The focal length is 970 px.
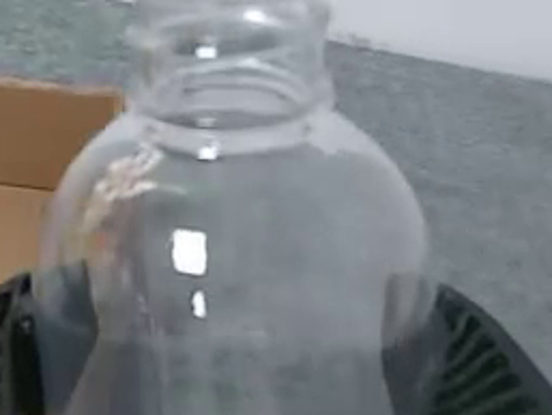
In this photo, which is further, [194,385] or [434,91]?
[434,91]

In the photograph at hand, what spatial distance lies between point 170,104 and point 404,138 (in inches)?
13.30

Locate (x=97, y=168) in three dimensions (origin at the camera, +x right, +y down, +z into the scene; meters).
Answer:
(-0.021, -0.004, 0.111)

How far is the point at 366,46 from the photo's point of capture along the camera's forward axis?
0.491 m

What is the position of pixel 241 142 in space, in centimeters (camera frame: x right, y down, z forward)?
(-0.4, -0.7, 10.5)

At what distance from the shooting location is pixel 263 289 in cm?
10.3

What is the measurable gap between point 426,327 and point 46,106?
26.9 centimetres

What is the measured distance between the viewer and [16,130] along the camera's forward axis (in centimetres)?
36.4

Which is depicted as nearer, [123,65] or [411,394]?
[411,394]

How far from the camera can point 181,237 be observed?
0.104 meters

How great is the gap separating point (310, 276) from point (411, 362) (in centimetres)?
1.6

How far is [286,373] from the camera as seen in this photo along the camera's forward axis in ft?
0.345

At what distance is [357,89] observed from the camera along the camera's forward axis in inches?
18.10

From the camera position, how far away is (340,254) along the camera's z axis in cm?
10.5

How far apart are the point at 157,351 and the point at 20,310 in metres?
0.022

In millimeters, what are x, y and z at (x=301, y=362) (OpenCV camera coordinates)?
(3, 16, 105)

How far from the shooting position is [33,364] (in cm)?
11.6

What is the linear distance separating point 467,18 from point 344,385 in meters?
0.396

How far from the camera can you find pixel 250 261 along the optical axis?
0.103 m

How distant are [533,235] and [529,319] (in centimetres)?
4.6
